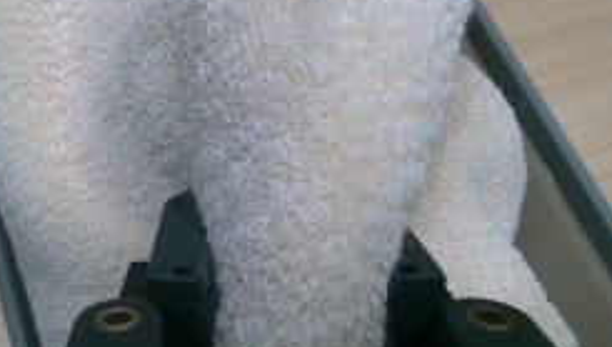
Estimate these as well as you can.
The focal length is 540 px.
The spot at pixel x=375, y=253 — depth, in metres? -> around 0.078 m
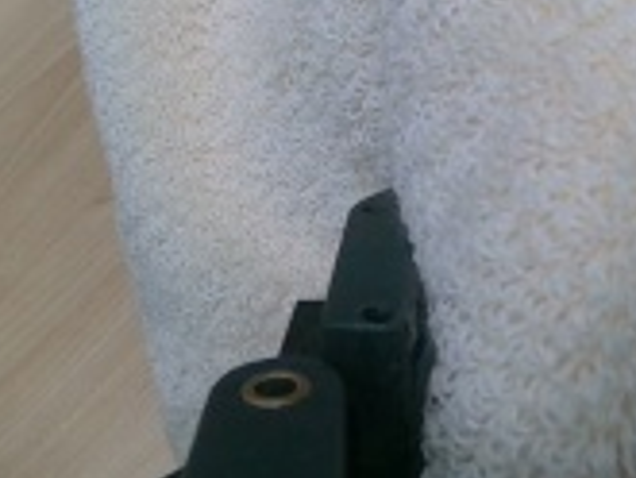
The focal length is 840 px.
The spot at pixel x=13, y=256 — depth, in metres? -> around 0.317 m
